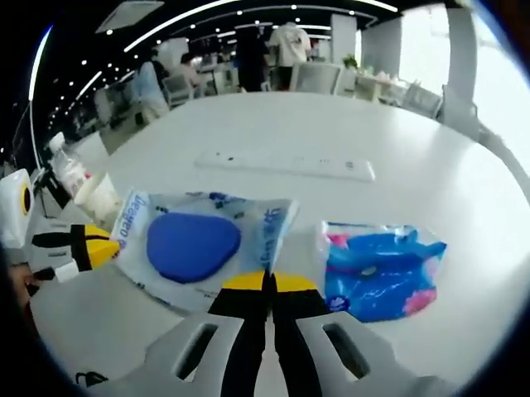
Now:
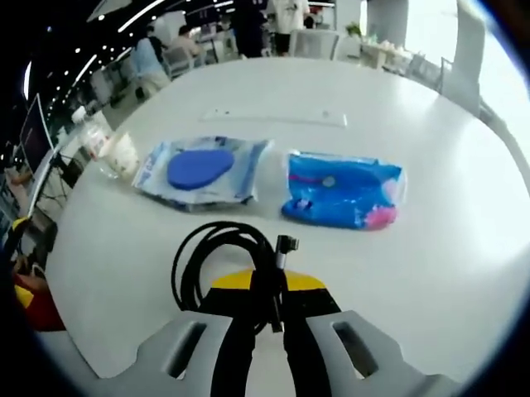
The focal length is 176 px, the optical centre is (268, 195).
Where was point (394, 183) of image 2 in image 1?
[436, 261]
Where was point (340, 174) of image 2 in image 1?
[382, 261]
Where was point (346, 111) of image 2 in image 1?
[367, 159]
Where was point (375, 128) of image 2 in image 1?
[400, 180]
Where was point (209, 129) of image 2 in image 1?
[207, 179]
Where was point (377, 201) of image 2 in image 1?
[417, 284]
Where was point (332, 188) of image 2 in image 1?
[372, 278]
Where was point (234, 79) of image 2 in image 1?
[235, 115]
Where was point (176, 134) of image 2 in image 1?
[166, 181]
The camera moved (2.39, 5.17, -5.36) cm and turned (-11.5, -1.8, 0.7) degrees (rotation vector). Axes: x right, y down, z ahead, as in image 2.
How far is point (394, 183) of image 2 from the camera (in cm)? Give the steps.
Match in image 1: (436, 261)
Lens distortion: too large to triangulate
Estimated depth ≈ 15.9 cm
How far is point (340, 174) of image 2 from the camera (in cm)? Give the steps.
Match in image 1: (382, 261)
Lens distortion: too large to triangulate
Estimated depth ≈ 17.2 cm
